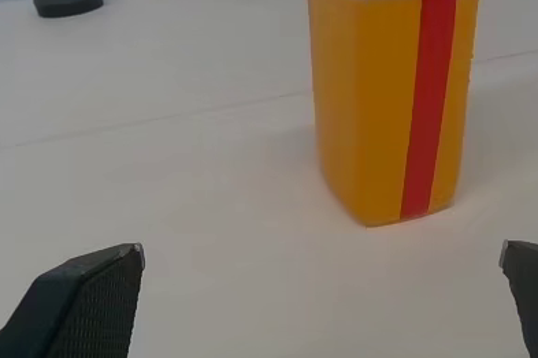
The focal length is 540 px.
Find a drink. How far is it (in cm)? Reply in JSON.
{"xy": [389, 101], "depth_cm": 17.3}
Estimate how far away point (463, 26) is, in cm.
16.5
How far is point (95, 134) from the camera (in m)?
0.280
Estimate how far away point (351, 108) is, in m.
0.178
